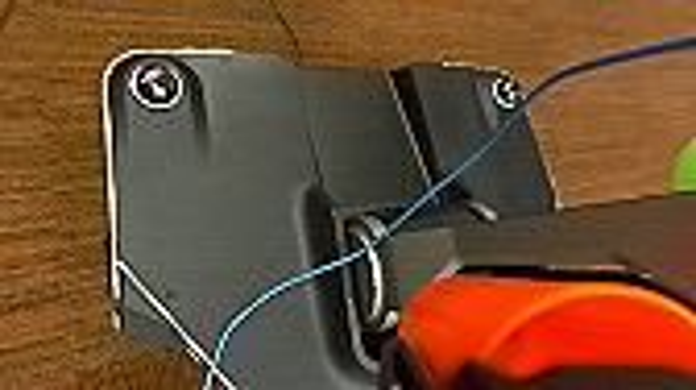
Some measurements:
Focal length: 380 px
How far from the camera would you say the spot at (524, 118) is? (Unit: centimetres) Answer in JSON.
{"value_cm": 66.3}
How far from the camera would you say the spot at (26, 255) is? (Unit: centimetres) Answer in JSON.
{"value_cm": 50.5}
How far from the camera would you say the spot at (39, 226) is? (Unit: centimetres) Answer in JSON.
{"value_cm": 50.2}
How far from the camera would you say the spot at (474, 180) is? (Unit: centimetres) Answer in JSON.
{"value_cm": 58.1}
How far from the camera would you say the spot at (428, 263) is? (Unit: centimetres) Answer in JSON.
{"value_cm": 33.1}
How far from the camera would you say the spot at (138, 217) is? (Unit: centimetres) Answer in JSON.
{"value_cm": 39.1}
